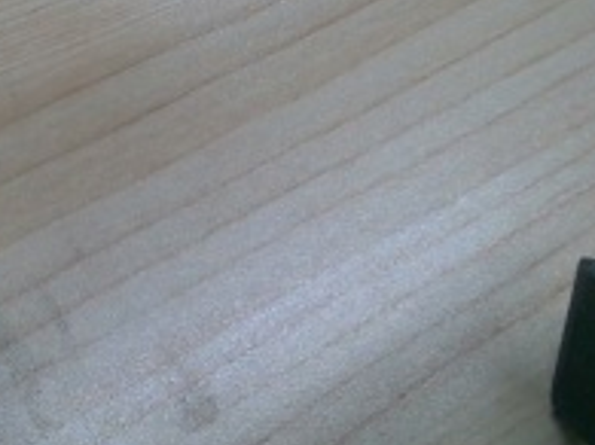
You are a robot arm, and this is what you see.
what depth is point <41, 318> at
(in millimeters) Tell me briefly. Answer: The estimated depth of point <41, 318> from the camera is 98 mm.
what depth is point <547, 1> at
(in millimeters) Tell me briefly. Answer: The estimated depth of point <547, 1> from the camera is 149 mm.
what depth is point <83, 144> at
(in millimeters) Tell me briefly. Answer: The estimated depth of point <83, 144> from the camera is 114 mm.
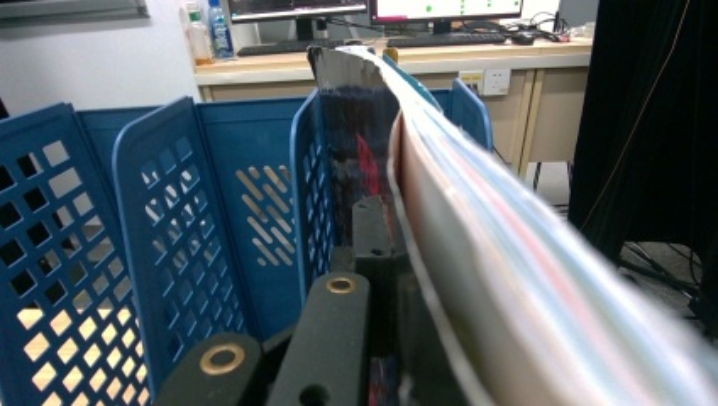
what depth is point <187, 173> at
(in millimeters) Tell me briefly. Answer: The estimated depth of point <187, 173> from the camera is 241 mm.
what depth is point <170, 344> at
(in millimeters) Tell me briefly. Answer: The estimated depth of point <170, 344> from the camera is 208 mm.
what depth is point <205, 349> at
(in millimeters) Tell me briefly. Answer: The estimated depth of point <205, 349> from the camera is 58 mm.
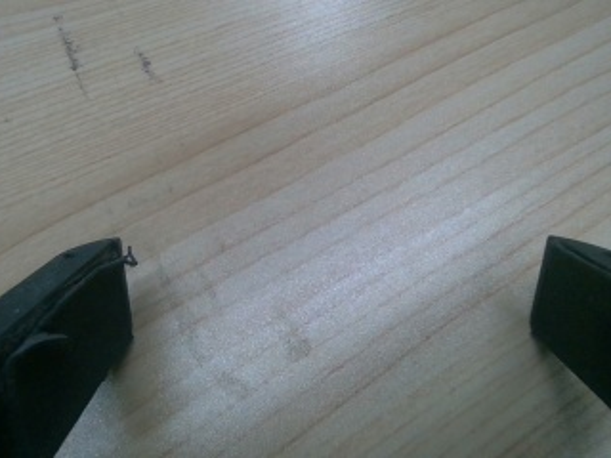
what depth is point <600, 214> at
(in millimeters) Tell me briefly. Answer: The estimated depth of point <600, 214> from the camera is 117 mm.
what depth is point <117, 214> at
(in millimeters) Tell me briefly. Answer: The estimated depth of point <117, 214> from the camera is 109 mm.
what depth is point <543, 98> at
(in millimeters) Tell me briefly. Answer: The estimated depth of point <543, 98> from the camera is 134 mm.
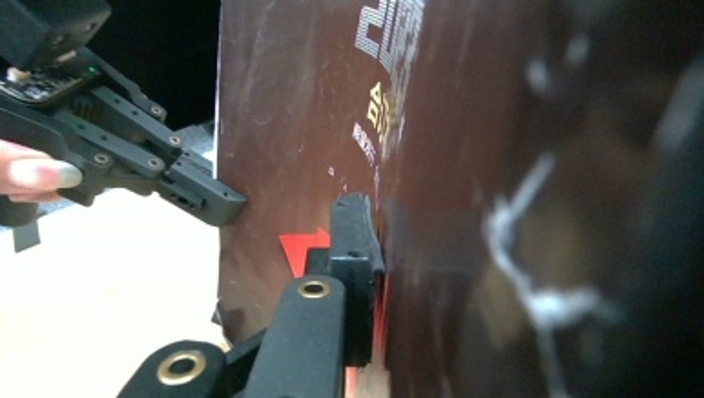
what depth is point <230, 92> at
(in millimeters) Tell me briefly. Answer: The estimated depth of point <230, 92> from the camera is 191 mm.
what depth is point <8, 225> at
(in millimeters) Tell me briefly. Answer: The estimated depth of point <8, 225> from the camera is 216 mm.
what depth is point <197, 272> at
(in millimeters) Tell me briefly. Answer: The estimated depth of point <197, 272> from the camera is 313 mm.
